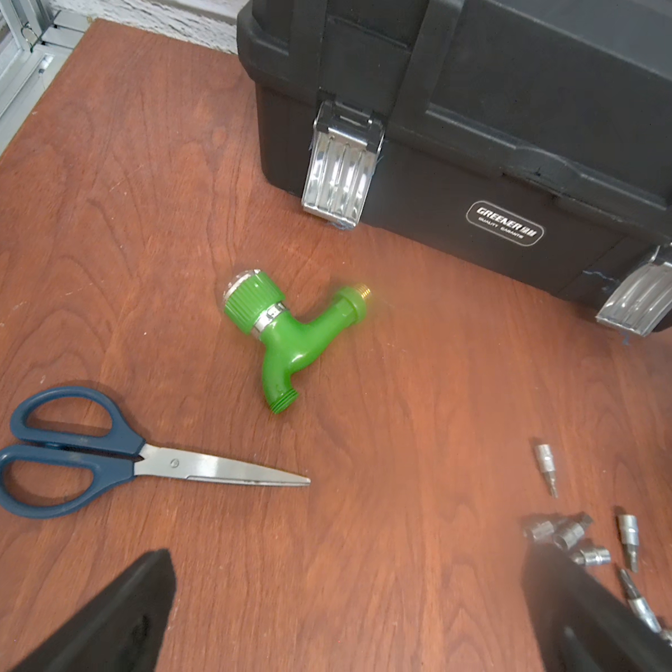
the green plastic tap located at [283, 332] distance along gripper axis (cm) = 16.1
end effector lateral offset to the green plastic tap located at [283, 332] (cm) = 4.6 left
